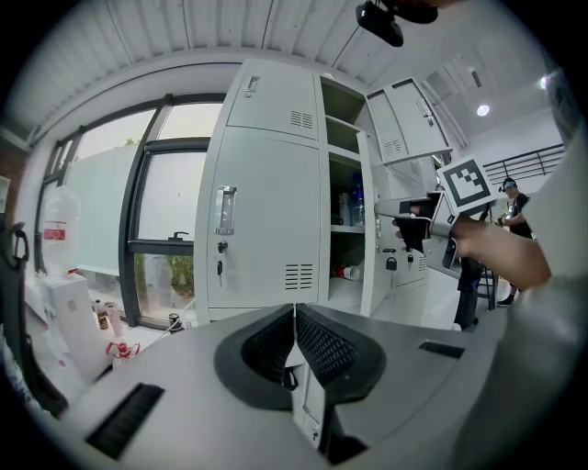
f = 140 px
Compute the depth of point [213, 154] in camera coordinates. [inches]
10.9 in.
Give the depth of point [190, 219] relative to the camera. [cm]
87.9 cm.
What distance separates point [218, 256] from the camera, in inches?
10.8 in.
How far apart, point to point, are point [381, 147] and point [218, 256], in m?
0.668 m.
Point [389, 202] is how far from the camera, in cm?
20.9 cm.
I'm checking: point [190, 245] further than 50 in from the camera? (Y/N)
N.
